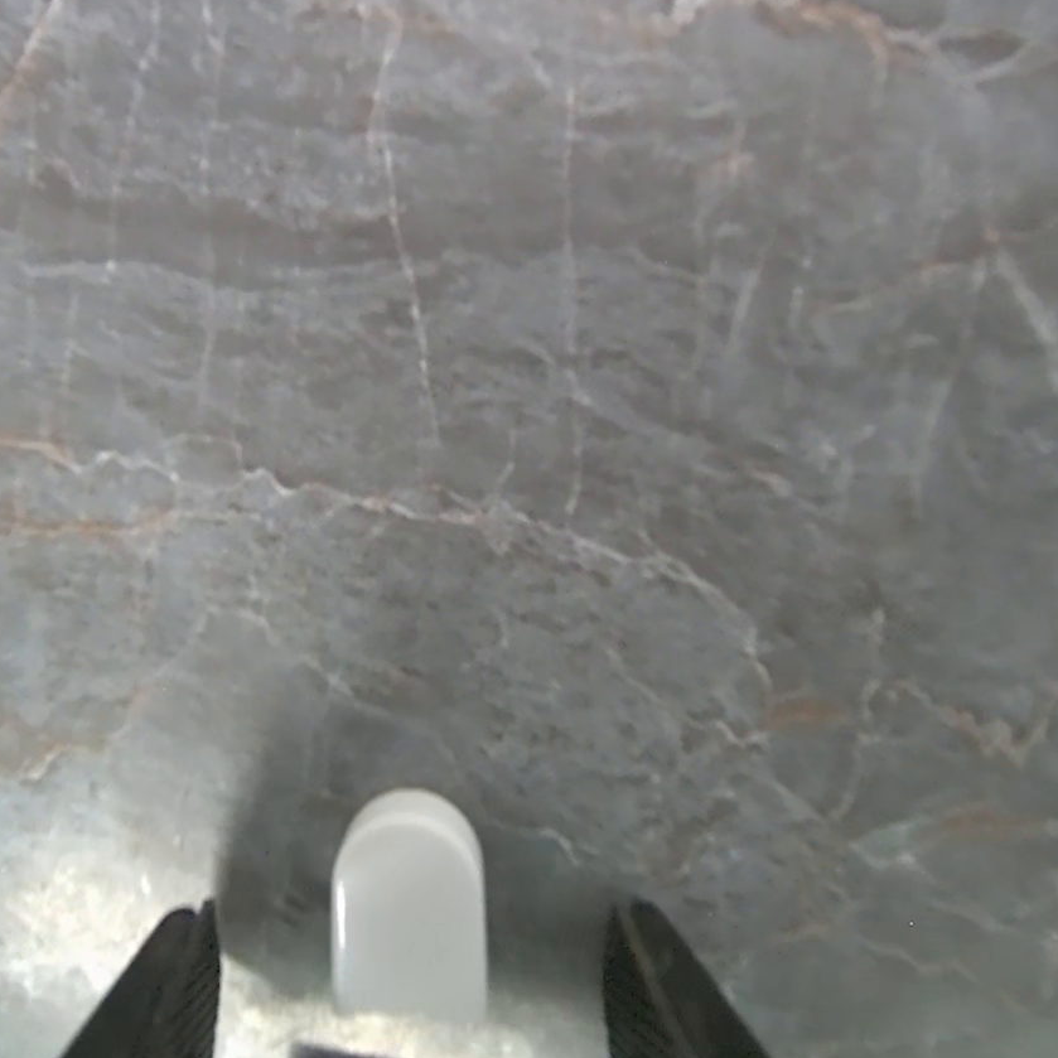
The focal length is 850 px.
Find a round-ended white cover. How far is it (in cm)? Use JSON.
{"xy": [405, 864], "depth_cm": 9.2}
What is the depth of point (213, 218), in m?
0.094
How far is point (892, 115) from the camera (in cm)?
8.7
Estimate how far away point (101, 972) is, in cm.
10.3
